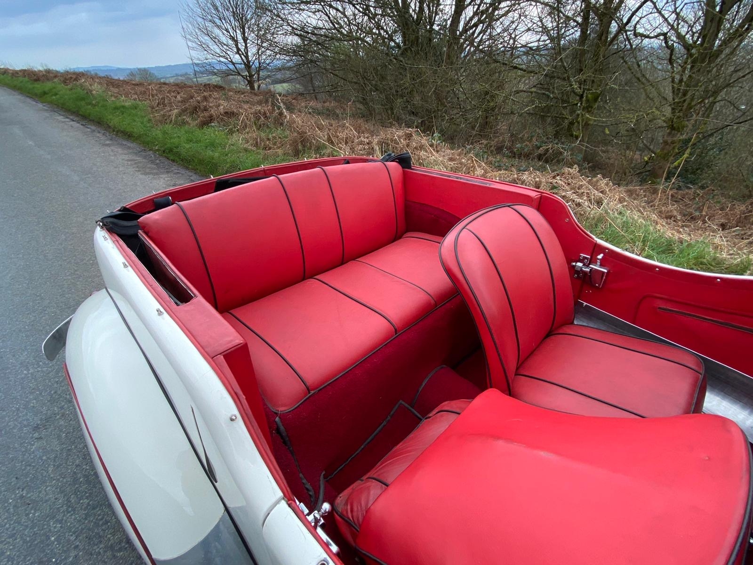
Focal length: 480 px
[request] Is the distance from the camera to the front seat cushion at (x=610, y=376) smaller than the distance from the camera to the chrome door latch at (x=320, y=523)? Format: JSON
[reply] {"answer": false}
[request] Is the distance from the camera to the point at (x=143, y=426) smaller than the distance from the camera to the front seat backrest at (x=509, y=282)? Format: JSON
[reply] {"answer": true}
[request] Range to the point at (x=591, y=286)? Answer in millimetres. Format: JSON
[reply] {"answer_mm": 1453}
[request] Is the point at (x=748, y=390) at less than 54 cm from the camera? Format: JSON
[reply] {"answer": false}
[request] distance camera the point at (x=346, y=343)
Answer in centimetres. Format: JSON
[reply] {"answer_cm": 124.1}
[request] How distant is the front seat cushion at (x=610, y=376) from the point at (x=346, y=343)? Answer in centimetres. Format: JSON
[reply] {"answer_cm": 65.1}
